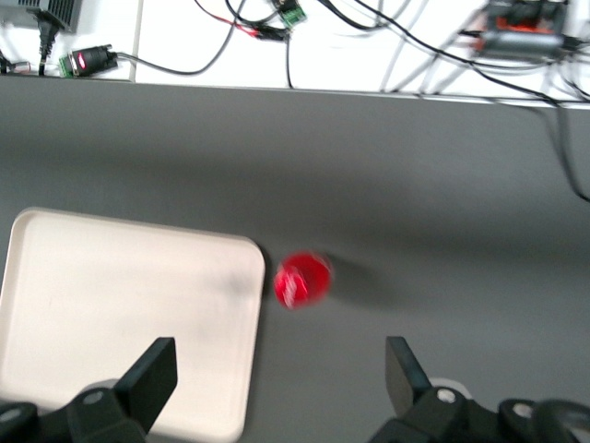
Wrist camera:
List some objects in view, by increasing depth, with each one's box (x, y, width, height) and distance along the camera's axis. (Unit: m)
1. red bottle: [274, 252, 58, 57], 0.296 m
2. green terminal connector: [280, 6, 26, 22], 0.485 m
3. white plastic tray: [0, 209, 265, 233], 0.495 m
4. black power adapter: [59, 45, 59, 33], 0.513 m
5. green terminal connector: [59, 56, 15, 22], 0.522 m

